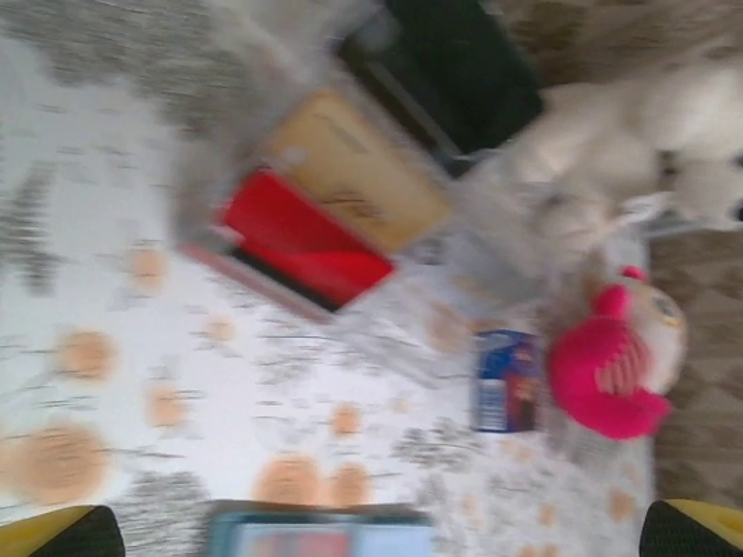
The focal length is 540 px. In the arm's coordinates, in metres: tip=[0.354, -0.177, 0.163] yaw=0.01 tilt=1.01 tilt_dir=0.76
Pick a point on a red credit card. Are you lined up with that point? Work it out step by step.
Red credit card: at (284, 228)
Going straight down, the gripper lands at: (66, 479)
Gap right in the image ≈ 0.063 m
Gap up in the image ≈ 0.099 m
Image right, in the arm's axes = (cos(yaw), sin(yaw)) = (cos(0.01), sin(0.01)) = (1.000, 0.010)
Image up, in the arm's axes = (-sin(yaw), cos(yaw)) = (-0.010, 1.000)
Move = gap right × image right + gap up × image up = 0.063 × (1.000, 0.010) + 0.099 × (-0.010, 1.000) = (0.062, 0.100) m
New position = tip + move = (0.354, -0.177) + (0.062, 0.100) = (0.416, -0.077) m
Length of the move = √(0.062² + 0.100²) = 0.118 m
Lined up (within 0.02 m)? 0.118 ≥ 0.02, so no
